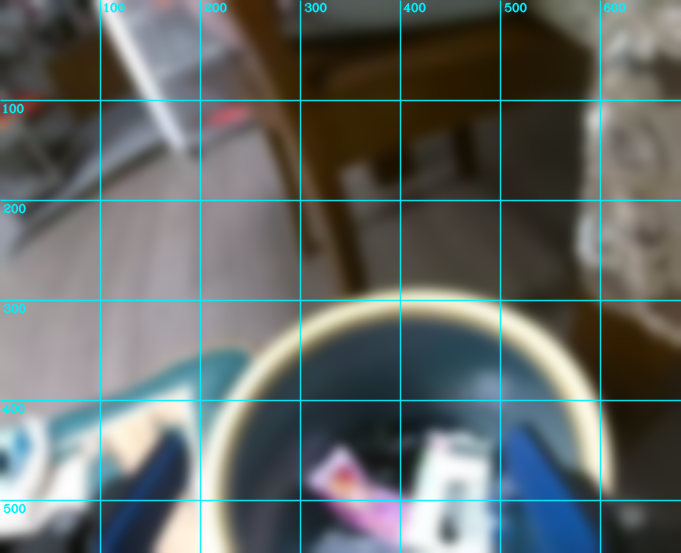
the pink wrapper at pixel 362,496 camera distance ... 13.4 inches.
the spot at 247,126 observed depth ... 53.1 inches.
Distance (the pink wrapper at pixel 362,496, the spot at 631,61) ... 15.0 inches.
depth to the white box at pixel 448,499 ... 13.0 inches.
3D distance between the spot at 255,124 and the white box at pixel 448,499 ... 52.1 inches.
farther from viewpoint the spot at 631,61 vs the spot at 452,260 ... The spot at 452,260.
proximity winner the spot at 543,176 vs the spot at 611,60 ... The spot at 611,60.
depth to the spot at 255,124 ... 53.0 inches.
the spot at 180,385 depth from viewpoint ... 13.2 inches.
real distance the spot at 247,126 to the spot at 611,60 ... 54.1 inches.
